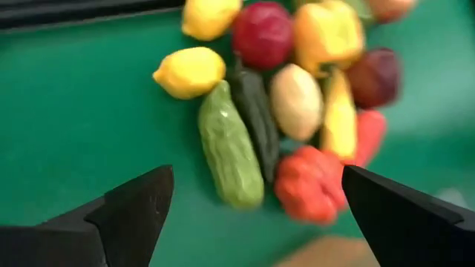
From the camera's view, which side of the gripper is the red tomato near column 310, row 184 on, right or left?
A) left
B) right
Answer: B)
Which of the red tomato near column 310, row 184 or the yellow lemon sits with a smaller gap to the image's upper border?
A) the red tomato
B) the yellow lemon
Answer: B)
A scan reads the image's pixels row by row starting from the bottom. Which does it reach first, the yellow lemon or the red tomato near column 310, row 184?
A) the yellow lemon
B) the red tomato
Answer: B)
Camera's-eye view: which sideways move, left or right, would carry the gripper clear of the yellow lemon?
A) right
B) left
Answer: A)
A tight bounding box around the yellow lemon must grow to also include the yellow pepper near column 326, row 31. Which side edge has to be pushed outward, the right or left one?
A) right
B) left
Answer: A)
